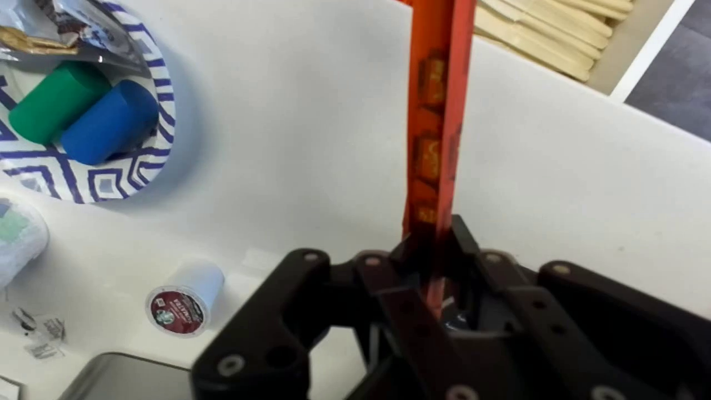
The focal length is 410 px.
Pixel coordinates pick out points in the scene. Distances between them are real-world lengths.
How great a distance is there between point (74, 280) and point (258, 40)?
0.879 feet

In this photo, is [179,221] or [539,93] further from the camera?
[179,221]

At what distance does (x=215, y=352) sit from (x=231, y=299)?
286 mm

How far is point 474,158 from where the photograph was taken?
289 mm

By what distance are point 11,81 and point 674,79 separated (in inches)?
53.79

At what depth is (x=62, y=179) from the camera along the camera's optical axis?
27.7cm

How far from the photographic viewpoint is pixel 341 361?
0.115 m

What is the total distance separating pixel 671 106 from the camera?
3.654ft

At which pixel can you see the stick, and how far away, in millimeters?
[432,139], 137 millimeters

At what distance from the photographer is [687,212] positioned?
0.300 metres

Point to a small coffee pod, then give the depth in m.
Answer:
(186, 300), 0.301 m

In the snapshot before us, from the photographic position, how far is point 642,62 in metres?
0.324

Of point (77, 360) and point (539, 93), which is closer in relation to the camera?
point (539, 93)

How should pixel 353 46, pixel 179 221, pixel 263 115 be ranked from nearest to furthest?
1. pixel 353 46
2. pixel 263 115
3. pixel 179 221

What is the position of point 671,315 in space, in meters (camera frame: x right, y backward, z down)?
(0.078, -0.101, 0.028)

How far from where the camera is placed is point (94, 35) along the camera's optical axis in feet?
0.756

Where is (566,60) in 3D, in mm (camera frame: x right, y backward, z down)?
(182, -355, -123)

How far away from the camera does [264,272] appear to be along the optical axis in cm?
34.2

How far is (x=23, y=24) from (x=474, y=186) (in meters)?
0.294
